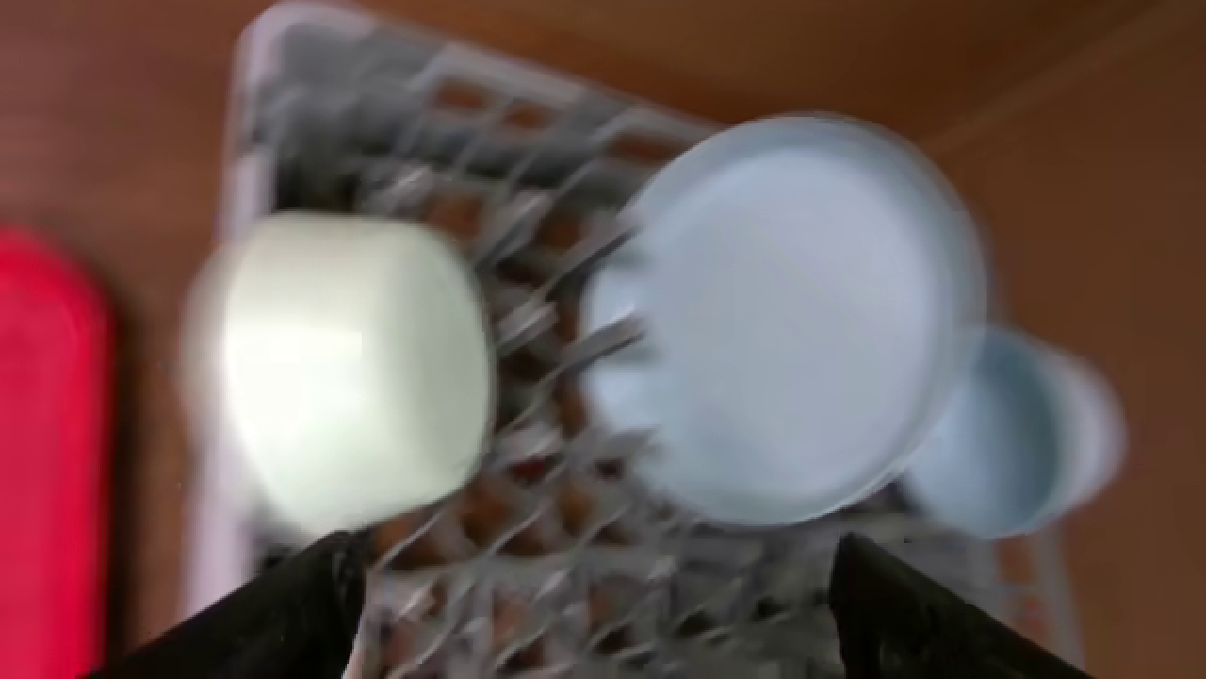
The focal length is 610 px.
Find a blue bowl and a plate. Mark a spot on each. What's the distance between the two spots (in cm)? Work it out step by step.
Blue bowl: pixel (1020, 444), depth ≈ 34.1 cm
Plate: pixel (792, 310), depth ≈ 28.5 cm
Offset across the image ≈ 16.4 cm
Depth offset = 34.1 − 28.5 = 5.6 cm
Straight-line distance = √(offset across the image² + depth offset²) = √(16.4² + 5.6²) = 17.3 cm
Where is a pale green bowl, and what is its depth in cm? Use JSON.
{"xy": [349, 368], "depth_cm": 17.3}
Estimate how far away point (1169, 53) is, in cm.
44.8
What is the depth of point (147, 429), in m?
0.250
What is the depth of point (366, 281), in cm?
18.2
